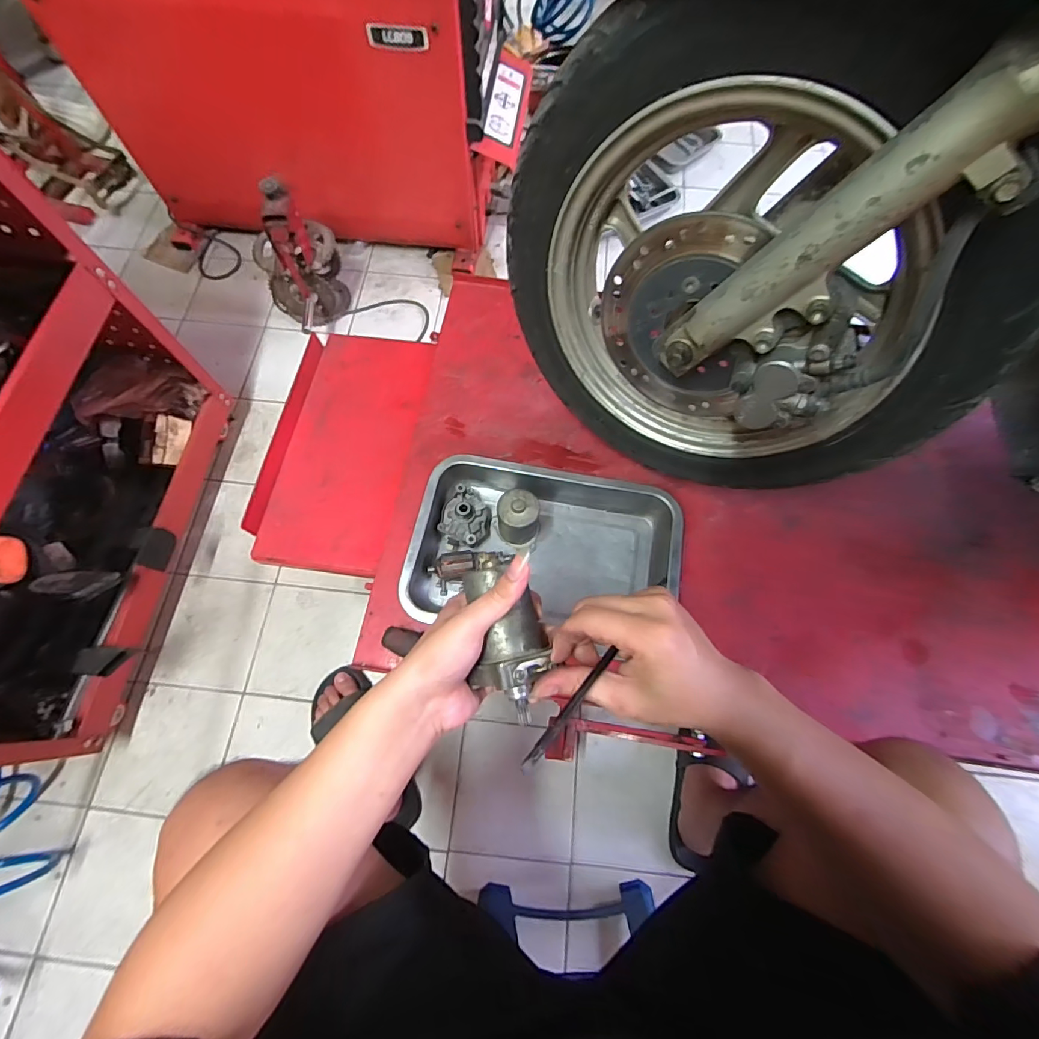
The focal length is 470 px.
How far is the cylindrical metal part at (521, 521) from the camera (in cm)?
56.8
